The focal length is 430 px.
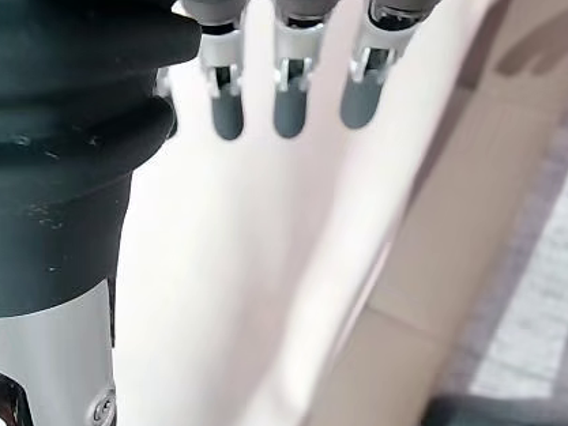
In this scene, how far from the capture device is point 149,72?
6.3 cm

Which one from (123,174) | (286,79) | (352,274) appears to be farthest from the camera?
(352,274)

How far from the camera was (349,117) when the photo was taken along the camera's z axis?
0.190 m

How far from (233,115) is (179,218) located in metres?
0.123

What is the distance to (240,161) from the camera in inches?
11.19

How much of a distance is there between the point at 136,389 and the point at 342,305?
181 mm

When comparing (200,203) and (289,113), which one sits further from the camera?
(200,203)

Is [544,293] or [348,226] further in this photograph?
[544,293]

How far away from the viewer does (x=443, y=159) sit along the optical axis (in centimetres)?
41.1

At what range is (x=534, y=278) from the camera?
598 millimetres

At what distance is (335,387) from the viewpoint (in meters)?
0.372

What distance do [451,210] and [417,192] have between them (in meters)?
0.034

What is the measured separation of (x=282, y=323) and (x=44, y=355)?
0.929 feet

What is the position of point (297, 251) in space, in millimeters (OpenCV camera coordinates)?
(10, 29, 320)

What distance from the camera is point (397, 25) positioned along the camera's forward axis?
13.7 centimetres

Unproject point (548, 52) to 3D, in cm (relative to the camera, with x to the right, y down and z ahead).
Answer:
(24.0, -14.6, 43.8)

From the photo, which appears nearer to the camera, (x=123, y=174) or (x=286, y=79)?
(x=123, y=174)

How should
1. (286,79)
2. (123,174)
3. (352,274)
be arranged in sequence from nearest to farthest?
1. (123,174)
2. (286,79)
3. (352,274)

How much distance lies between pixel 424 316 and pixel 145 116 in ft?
1.215

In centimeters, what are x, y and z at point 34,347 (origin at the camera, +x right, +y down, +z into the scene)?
(-3.5, 1.9, 5.5)

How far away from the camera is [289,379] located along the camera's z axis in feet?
1.129

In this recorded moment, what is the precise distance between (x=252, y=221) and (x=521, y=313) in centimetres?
45.8

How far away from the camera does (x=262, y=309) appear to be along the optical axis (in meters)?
0.305
